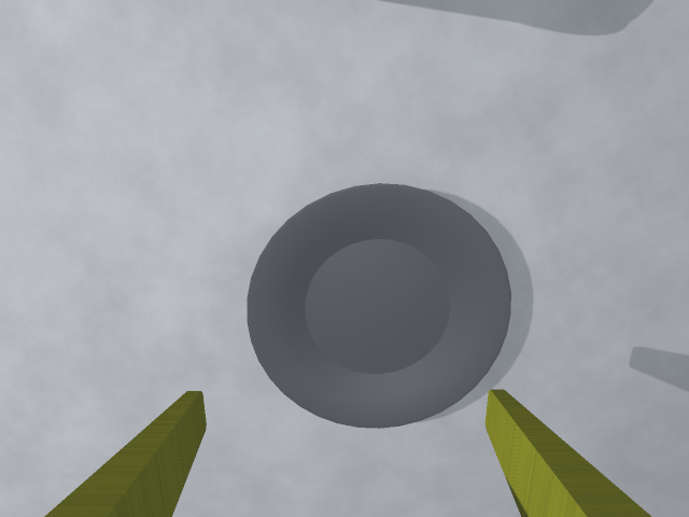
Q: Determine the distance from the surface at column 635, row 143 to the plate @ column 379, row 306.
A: The surface at column 635, row 143 and the plate @ column 379, row 306 are 9.8 inches apart.
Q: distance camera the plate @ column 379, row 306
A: The estimated depth of the plate @ column 379, row 306 from the camera is 14.3 inches.
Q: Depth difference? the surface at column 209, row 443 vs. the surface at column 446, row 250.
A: Relative to the camera, the surface at column 209, row 443 is deeper than the surface at column 446, row 250 by 2.4 inches.
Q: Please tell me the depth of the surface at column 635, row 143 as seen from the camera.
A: The camera's distance to the surface at column 635, row 143 comes out to 13.1 inches.
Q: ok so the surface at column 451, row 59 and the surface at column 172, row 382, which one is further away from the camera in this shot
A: Between the surface at column 451, row 59 and the surface at column 172, row 382, the greater distance from the camera belongs to the surface at column 172, row 382.
